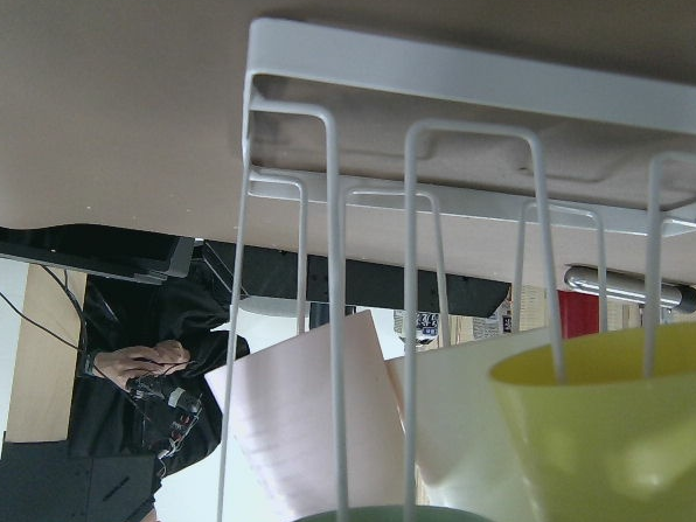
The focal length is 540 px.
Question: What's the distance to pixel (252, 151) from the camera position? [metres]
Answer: 0.240 metres

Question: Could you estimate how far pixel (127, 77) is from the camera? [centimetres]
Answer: 17.6 centimetres

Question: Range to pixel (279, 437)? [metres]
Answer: 0.203 metres

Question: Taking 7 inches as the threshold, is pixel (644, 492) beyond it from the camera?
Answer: No

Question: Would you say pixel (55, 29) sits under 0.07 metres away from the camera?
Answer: No

